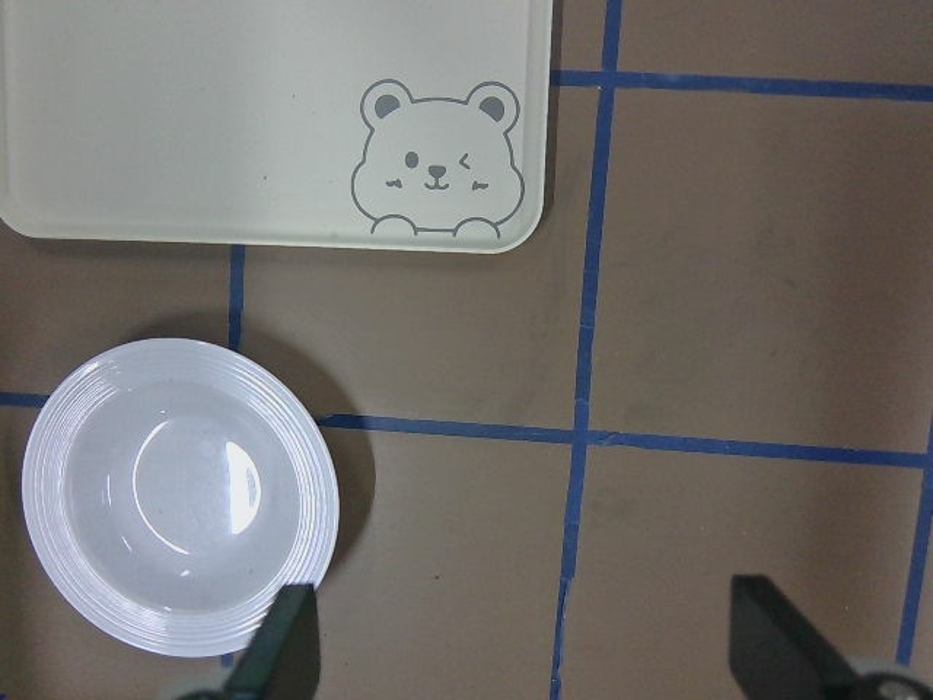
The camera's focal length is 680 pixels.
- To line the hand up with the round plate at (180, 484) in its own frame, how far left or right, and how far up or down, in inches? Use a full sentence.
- It's 8.6 in to the left and 2.9 in down in the gripper's frame.
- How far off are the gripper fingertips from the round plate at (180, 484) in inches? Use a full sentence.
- The round plate at (180, 484) lies roughly 15.3 in from the fingertips.
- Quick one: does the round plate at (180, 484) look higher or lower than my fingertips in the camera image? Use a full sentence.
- The round plate at (180, 484) is higher in the camera image.
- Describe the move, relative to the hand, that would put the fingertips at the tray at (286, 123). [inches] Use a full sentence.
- In the end effector's own frame, reaching the tray at (286, 123) takes a move of 5.3 in to the left, 6.9 in up and 12.3 in forward.
